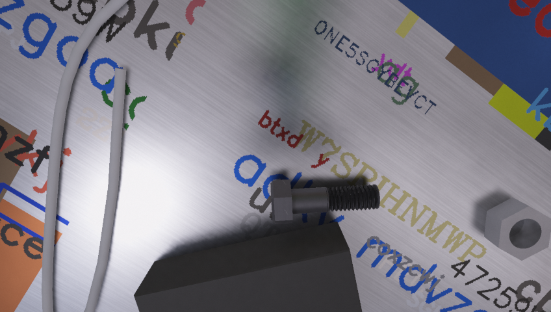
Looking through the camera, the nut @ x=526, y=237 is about 0.249 m away.
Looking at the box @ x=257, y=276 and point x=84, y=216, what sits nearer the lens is the box @ x=257, y=276.
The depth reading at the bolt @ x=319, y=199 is 0.230 m.
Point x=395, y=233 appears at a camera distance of 0.256 m.
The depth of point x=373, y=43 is 0.229 m.
